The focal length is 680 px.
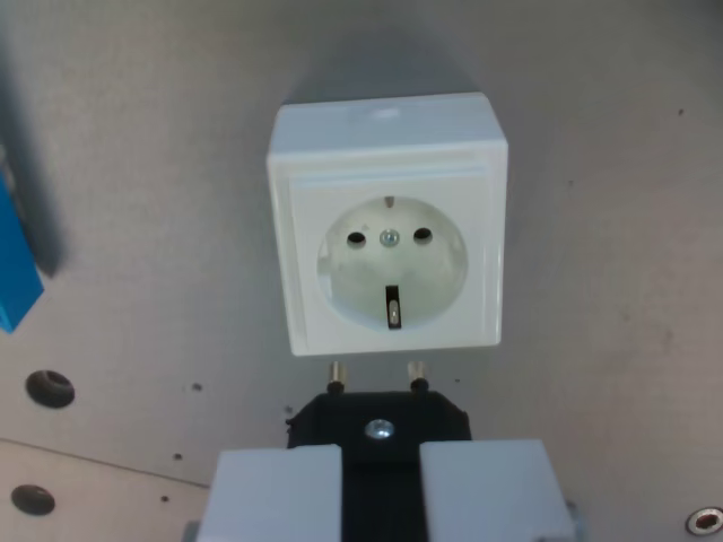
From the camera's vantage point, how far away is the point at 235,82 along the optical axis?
0.208 metres

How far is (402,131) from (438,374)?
0.363ft

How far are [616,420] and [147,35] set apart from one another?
8.56 inches

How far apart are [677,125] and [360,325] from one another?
0.389 feet

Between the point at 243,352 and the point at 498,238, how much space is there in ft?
0.383

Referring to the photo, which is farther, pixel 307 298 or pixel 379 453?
pixel 307 298

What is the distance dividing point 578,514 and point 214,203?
7.91 inches

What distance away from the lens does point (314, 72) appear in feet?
0.679

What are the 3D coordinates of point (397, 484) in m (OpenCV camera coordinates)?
(0.005, 0.032, 0.106)

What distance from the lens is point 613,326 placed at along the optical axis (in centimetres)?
25.0

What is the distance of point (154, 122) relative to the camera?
0.214 m

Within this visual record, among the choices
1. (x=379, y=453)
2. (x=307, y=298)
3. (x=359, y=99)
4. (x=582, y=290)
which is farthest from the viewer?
(x=582, y=290)

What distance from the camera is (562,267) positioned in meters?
0.238

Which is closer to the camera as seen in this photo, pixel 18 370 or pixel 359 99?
pixel 359 99

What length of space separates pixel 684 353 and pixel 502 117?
0.117 metres

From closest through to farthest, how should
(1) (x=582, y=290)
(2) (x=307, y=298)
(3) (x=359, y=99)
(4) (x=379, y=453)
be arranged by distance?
(4) (x=379, y=453), (2) (x=307, y=298), (3) (x=359, y=99), (1) (x=582, y=290)

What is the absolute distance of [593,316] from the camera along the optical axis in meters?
0.248

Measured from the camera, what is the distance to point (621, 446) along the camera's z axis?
0.908 ft

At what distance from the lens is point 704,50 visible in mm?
205

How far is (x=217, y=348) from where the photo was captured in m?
0.254

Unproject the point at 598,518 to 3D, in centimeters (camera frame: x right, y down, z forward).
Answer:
(10.0, 10.4, 29.6)

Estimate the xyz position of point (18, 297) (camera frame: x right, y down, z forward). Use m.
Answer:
(-0.110, 0.007, 0.219)

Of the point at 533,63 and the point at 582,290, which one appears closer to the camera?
the point at 533,63
